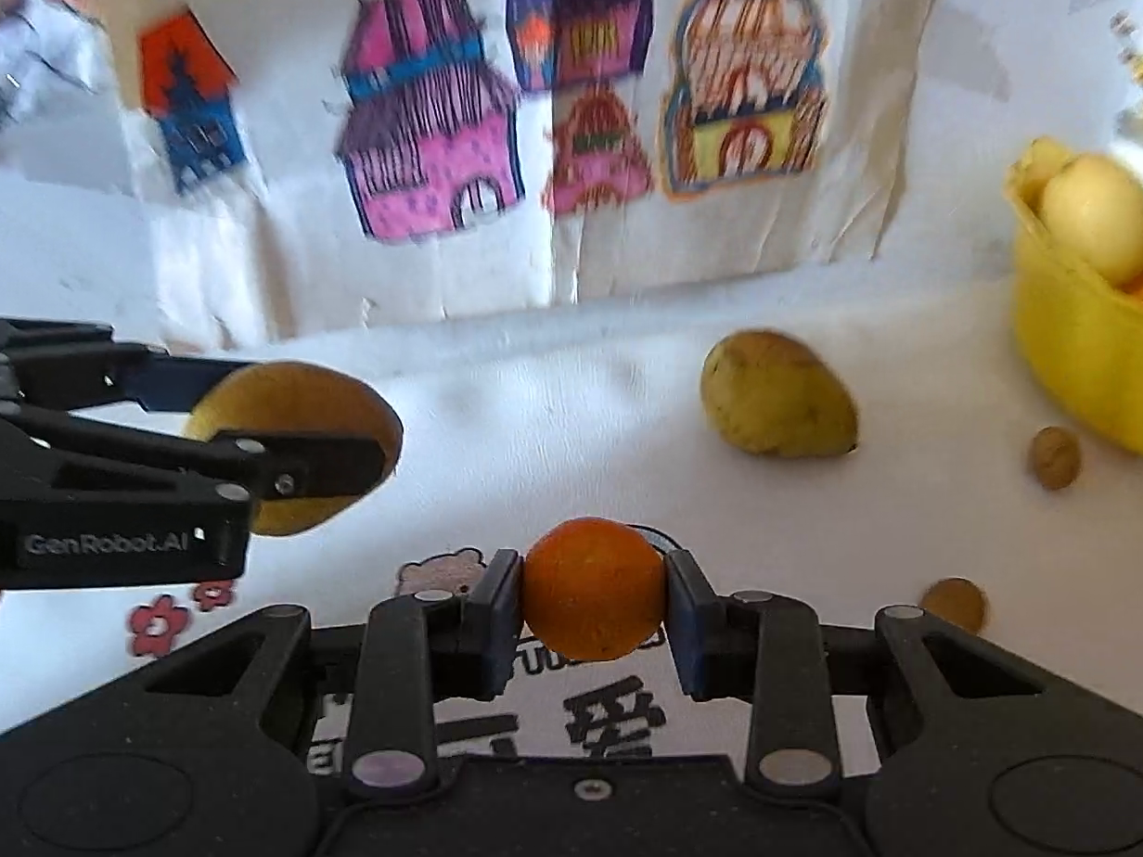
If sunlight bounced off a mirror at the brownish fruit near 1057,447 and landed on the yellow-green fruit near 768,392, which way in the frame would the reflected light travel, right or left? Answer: Left.
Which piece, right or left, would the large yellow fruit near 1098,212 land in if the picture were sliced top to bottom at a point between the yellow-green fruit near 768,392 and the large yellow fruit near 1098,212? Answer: Right.
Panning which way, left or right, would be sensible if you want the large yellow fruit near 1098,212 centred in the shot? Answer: Right.
